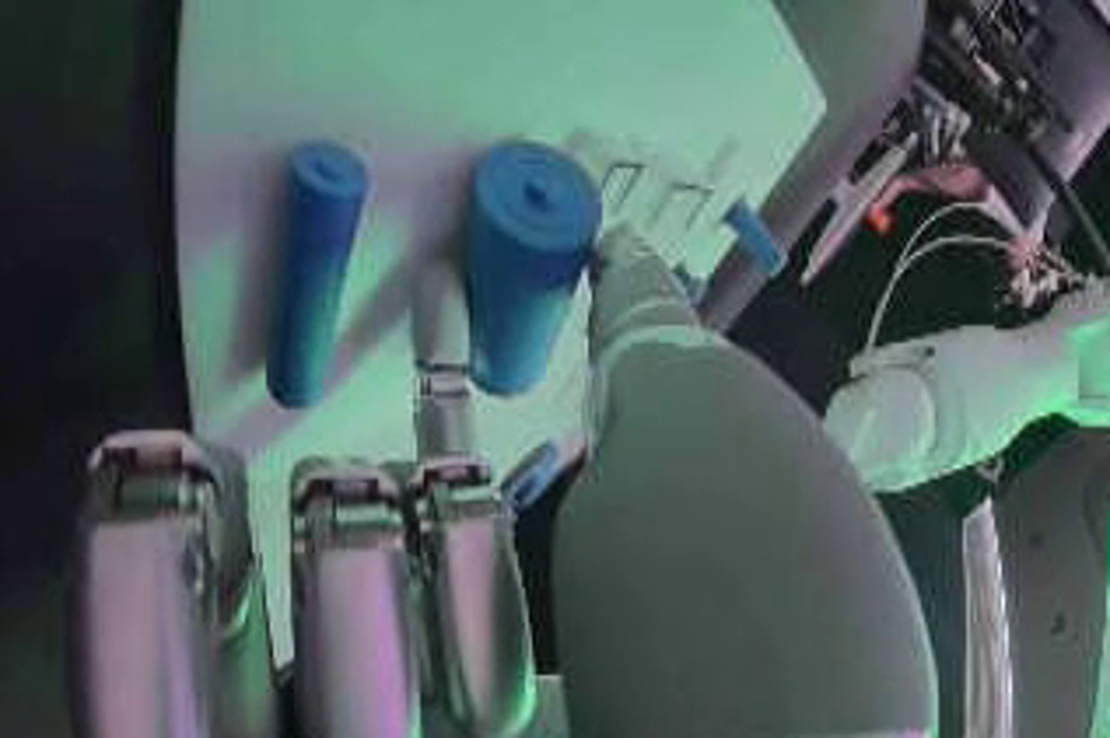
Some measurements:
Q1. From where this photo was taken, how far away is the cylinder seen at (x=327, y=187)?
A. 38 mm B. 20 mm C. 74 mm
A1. C. 74 mm

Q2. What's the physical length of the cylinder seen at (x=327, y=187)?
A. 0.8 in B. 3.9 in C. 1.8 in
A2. C. 1.8 in

